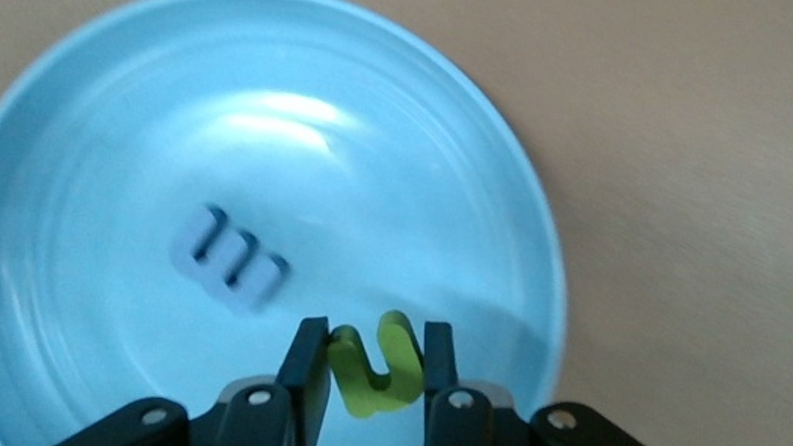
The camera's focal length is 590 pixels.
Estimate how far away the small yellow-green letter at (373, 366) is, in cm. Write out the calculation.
True size ~ 2.3 cm
Edge pixels: (335, 378), (420, 353)
Size in the image = sqrt((420 - 335)**2 + (378 - 353)**2) = 89 px
Distance = focal length * true size / size in the image = 590 * 2.3 / 89 = 15.2 cm
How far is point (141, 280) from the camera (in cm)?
20.7
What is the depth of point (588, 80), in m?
0.203
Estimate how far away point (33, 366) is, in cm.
20.4
